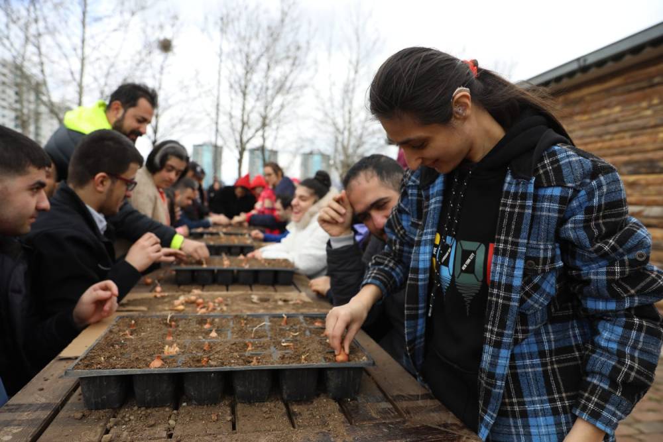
Are the camera and the young man in black jacket near (353, 256) separated by more than 400 cm? Reply YES or NO.
NO
Given 61 cm, is the weathered wooden plank near (370, 405) nearer the camera than that? Reply YES or NO.
NO
Checking: how far is the black hoodie from my camera right now? Tell me briefly.
The depth of the black hoodie is 83.3 cm.
distance from camera to the black plastic seedling tray near (215, 377)? Answer in a sentence.
The image puts the black plastic seedling tray near (215, 377) at a depth of 85.1 cm.
